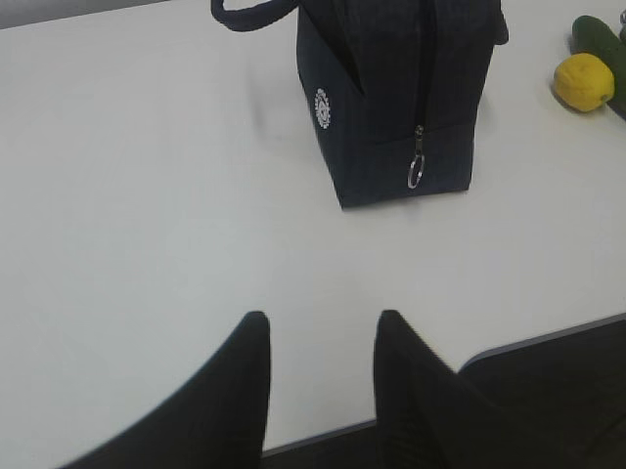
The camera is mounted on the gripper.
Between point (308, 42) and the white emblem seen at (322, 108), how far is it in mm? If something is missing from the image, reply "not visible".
56
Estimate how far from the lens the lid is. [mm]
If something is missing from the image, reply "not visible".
not visible
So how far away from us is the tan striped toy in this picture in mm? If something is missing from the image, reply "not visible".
not visible
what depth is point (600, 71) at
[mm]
456
